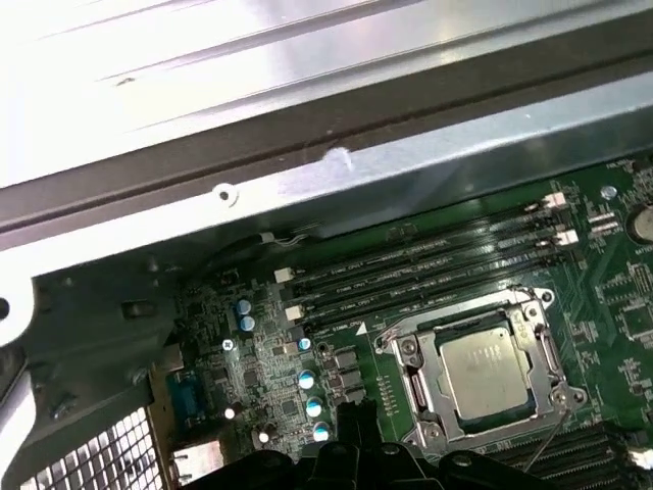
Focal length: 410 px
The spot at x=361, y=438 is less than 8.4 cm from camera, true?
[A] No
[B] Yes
A

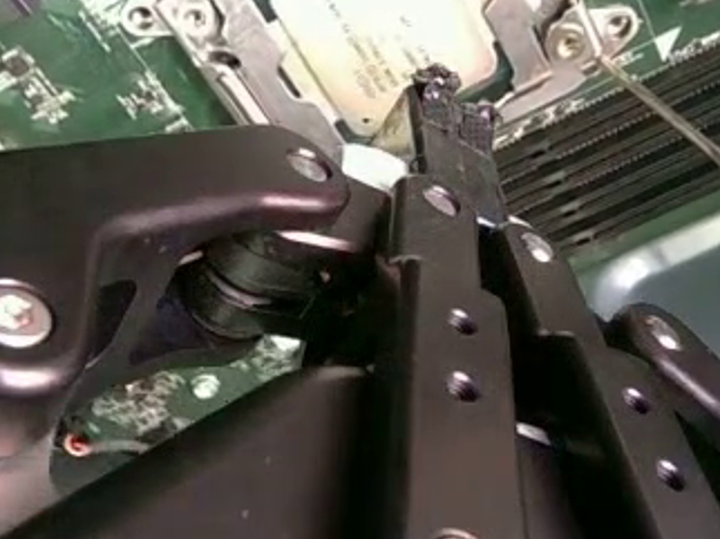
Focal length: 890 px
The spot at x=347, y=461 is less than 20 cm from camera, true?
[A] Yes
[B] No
A

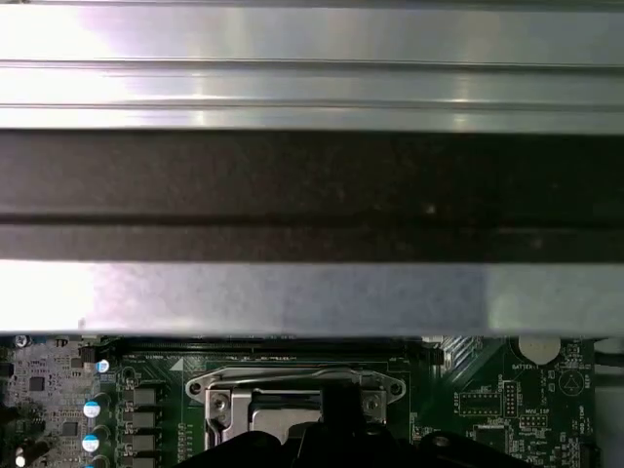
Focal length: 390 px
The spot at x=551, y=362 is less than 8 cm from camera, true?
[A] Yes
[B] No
B

